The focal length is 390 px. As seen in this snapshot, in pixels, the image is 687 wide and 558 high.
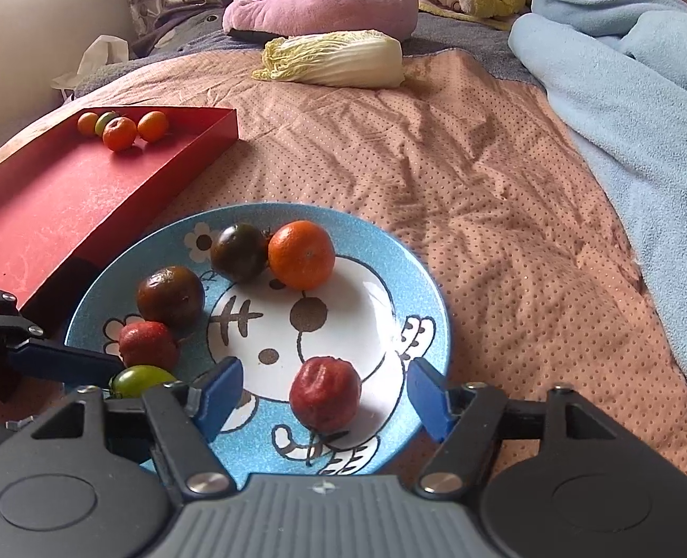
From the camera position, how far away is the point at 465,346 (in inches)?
8.17

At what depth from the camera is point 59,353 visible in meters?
0.138

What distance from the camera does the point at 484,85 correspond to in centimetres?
42.2

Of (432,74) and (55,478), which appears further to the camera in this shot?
(432,74)

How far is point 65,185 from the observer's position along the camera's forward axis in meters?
0.318

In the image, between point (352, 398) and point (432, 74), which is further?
point (432, 74)

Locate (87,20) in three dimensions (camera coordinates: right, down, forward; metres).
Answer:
(-0.995, -1.021, 1.054)

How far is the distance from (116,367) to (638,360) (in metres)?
0.291

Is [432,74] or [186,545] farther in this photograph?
[432,74]

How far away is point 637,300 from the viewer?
224 mm

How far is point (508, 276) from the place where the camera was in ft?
0.790

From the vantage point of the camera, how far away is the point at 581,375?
0.194 meters

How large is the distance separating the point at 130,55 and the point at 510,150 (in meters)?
1.382

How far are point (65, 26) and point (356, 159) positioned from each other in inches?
59.13

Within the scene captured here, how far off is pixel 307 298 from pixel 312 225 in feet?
0.143

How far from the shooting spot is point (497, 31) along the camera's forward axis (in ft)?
2.901

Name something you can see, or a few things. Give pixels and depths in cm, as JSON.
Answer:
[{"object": "peach dotted bedcover", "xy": [485, 180], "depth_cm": 32.9}]

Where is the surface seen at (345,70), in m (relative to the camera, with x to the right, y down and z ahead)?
(0.005, -0.258, 0.441)
